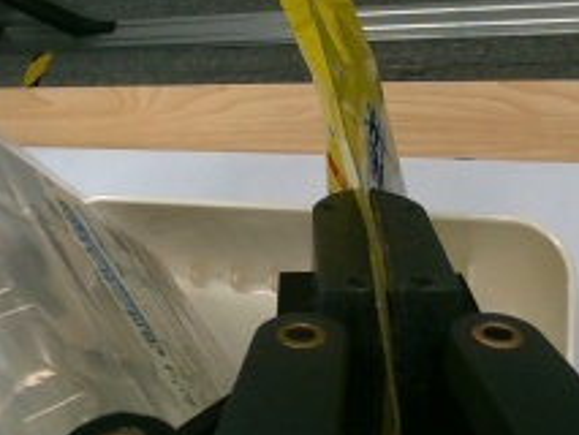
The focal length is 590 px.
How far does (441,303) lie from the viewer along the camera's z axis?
3.12 inches

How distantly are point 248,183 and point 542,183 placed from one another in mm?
176

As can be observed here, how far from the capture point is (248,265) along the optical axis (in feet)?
1.06

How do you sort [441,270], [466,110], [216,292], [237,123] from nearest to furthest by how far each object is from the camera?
[441,270], [216,292], [466,110], [237,123]

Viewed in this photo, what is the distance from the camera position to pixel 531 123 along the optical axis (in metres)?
0.36

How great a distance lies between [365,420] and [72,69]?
1.46 metres

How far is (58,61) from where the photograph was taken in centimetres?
141.7

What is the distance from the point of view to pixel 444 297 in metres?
0.08

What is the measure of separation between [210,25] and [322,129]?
1.01 metres

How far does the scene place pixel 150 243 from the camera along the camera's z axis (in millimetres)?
320

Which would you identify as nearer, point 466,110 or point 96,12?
point 466,110

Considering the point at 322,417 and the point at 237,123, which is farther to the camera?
the point at 237,123

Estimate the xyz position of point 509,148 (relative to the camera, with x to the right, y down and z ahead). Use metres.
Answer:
(0.136, -0.043, 0.359)

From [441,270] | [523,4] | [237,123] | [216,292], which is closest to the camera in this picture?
[441,270]

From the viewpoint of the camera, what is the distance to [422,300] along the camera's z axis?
7.9 cm

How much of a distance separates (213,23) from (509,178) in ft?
3.67

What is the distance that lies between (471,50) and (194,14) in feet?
2.10

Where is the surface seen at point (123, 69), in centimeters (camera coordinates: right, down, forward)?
(-37.5, -33.7, 134.5)

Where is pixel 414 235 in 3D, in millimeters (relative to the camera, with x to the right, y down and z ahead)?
(20, 3, 95)

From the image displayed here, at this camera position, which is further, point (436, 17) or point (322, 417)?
point (436, 17)

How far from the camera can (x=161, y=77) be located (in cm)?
129.8

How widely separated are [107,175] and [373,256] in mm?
354

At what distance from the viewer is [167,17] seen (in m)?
1.38
